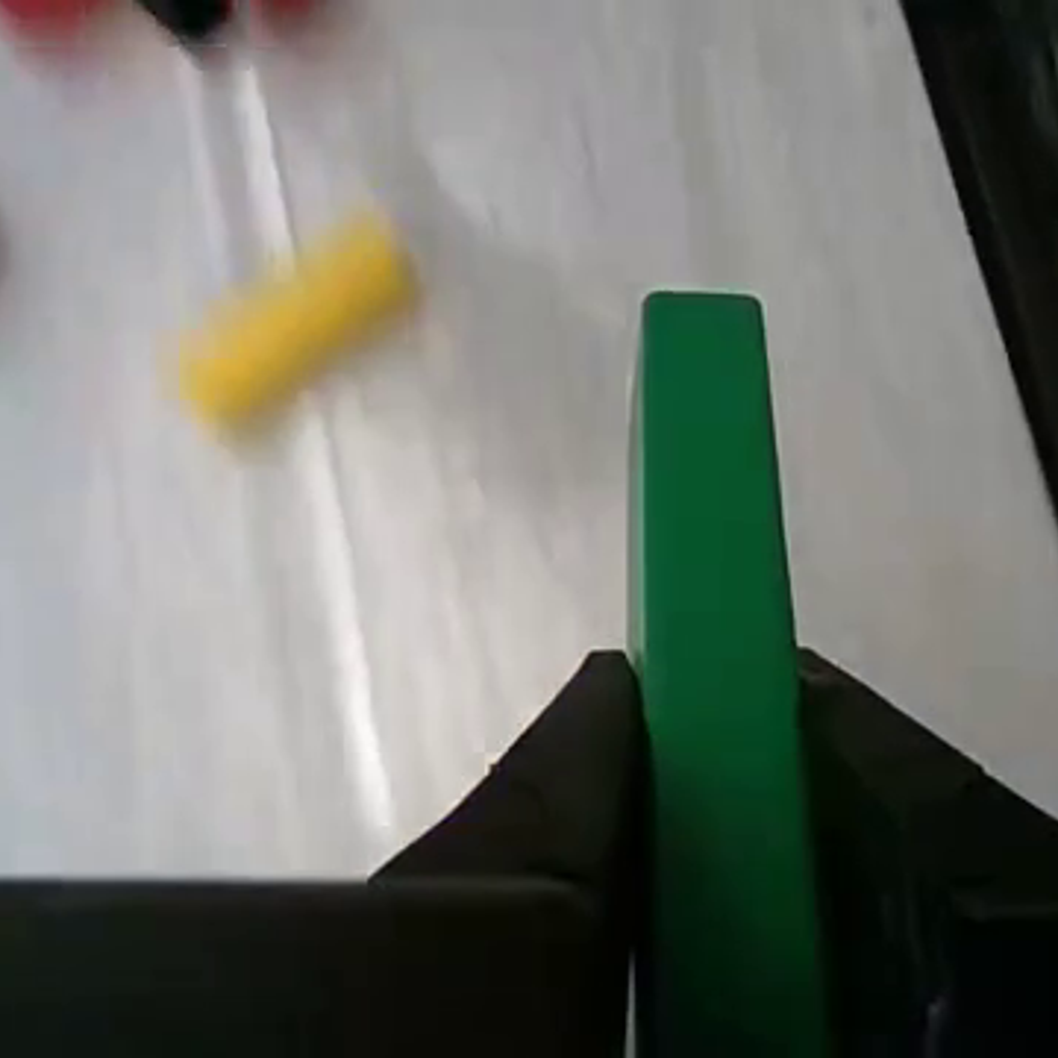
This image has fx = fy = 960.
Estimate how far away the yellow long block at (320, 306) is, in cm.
28.4
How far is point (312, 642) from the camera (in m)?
0.28
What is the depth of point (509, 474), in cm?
27.8
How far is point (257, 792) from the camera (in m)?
0.27
